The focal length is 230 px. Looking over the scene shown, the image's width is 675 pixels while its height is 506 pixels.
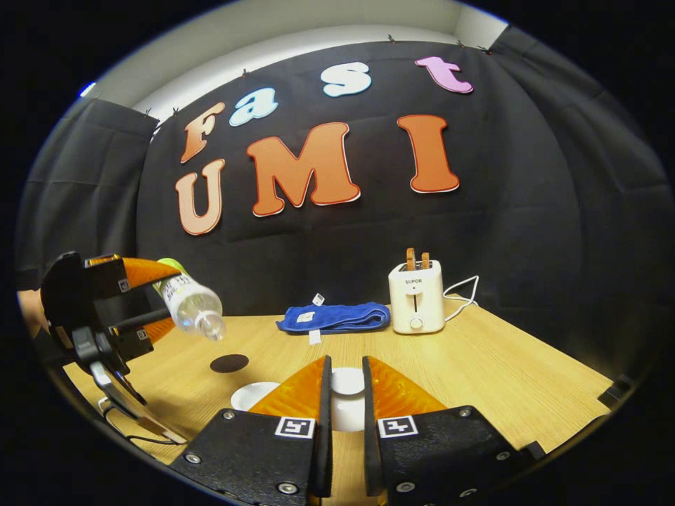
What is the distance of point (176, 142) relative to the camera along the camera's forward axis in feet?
2.599

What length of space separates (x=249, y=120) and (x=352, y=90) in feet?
1.383

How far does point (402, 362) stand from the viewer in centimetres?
32.6

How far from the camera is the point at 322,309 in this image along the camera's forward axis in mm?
630

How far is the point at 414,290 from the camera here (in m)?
0.416

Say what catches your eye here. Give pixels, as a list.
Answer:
- teacup lid [347,379]

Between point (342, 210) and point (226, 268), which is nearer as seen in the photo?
point (342, 210)

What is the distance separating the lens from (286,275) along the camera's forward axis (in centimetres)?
69.9

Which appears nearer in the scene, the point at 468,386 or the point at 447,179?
the point at 468,386

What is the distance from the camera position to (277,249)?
2.275 feet

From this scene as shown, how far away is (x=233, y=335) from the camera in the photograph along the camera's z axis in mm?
555

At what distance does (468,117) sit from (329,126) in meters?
0.452

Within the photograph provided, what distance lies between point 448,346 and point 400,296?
15.2 cm

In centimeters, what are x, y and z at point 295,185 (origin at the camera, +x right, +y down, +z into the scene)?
(-12.9, -23.8, 65.7)

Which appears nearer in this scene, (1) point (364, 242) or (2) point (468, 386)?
(2) point (468, 386)

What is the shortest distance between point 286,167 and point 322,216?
222mm

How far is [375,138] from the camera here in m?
0.587

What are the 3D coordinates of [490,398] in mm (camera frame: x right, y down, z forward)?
(184, 198, 167)
